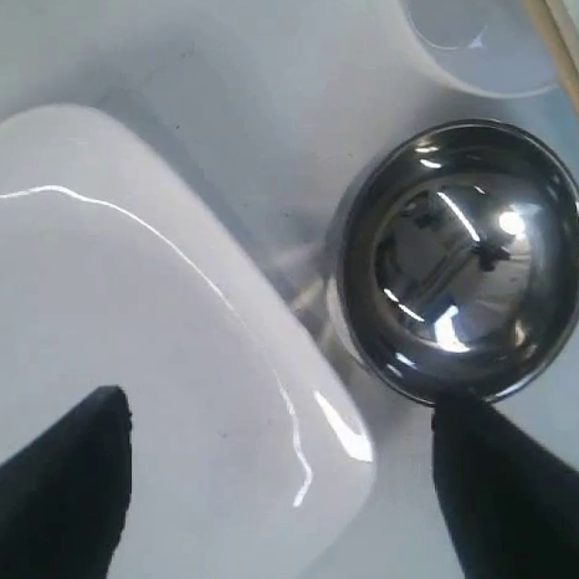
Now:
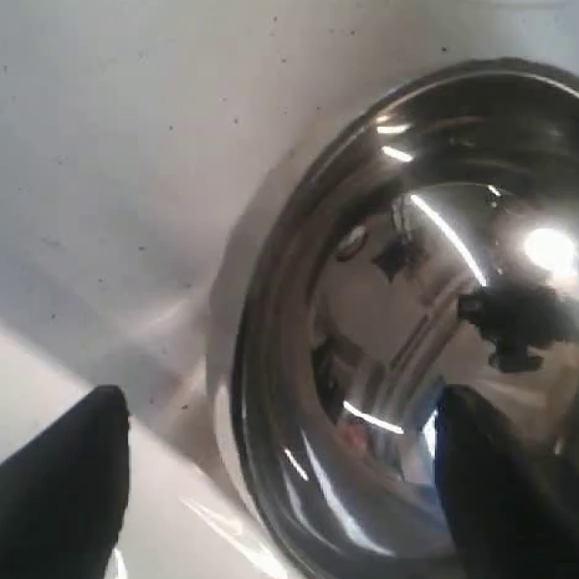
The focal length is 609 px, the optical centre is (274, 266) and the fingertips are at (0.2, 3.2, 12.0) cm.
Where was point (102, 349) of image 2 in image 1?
[266, 265]
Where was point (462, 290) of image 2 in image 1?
[466, 245]
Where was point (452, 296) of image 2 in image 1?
[461, 247]
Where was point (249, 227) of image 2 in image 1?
[344, 206]
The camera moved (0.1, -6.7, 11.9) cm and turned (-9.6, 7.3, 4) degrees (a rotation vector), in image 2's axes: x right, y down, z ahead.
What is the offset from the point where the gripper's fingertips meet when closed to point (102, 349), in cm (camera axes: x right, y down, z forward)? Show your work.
In image 1: (266, 265)
Lens distortion: small
Corrected for the turn = (266, 265) rotated by (9.6, -7.3, -4) degrees = (183, 165)
Parallax in y = 165 - 349 = -184 px
Pixels from centre = 165 - 266 = -101 px
Depth = (focal length * move down - pixels from centre * move ahead) / parallax = (609 * (-6.7) - (-101) * 11.9) / (-184) = (-4080.3 - (-1201.9)) / (-184) = -2878.4 / (-184) = 15.6 cm
Right of the camera = (x - centre x) * depth / focal length = (102 - 274) * 15.6 / 609 = -4.4 cm
Down from the camera = (y - centre y) * depth / focal length = (349 - 266) * 15.6 / 609 = 2.1 cm
From the fingertips = (right, down, depth) - fingertips = (-4.4, 2.1, 15.6) - (0.2, 3.2, 12.0) = (-4.6, -1.1, 3.6) cm
Would closing now pinch that exact spot? no
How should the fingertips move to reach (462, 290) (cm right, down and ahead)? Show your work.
In image 1: (466, 245)
Lens distortion: small
Corrected for the turn = (466, 245) rotated by (9.6, -7.3, -4) degrees = (381, 133)
Parallax in y = 133 - 290 = -157 px
Pixels from centre = 133 - 266 = -133 px
Depth = (focal length * move down - pixels from centre * move ahead) / parallax = (609 * (-6.7) - (-133) * 11.9) / (-157) = (-4080.3 - (-1582.7)) / (-157) = -2497.6 / (-157) = 15.9 cm
Right of the camera = (x - centre x) * depth / focal length = (462 - 274) * 15.9 / 609 = 4.9 cm
Down from the camera = (y - centre y) * depth / focal length = (290 - 266) * 15.9 / 609 = 0.6 cm
From the fingertips = (right, down, depth) - fingertips = (4.9, 0.6, 15.9) - (0.2, 3.2, 12.0) = (4.7, -2.6, 3.9) cm
Would closing now pinch that exact spot? no
